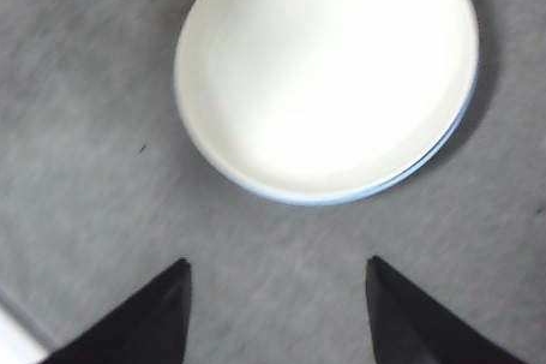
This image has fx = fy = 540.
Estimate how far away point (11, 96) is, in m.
0.470
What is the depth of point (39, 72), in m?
0.469
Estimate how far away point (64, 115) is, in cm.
44.7
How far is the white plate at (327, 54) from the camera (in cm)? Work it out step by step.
Actual span ≈ 20.7 cm
Edges: (175, 61), (477, 61)
Span in the image = 477 - 175 = 302 px
Depth = focal length · actual span / span in the image = 540 · 20.7 / 302 = 37.0 cm
